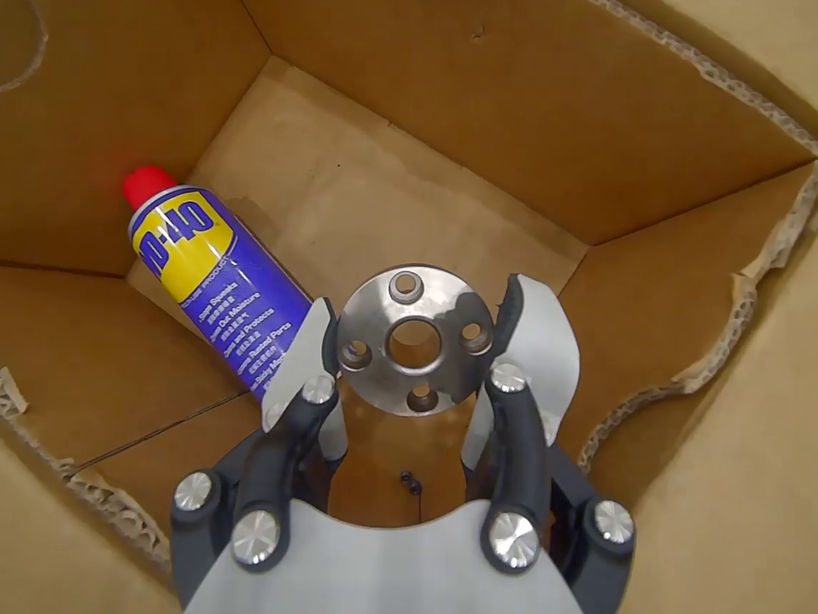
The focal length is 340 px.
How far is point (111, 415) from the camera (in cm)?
14.3
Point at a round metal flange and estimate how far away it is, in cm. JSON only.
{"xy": [431, 296], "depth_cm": 11.3}
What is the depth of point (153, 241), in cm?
19.9
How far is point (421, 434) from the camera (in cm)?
24.8
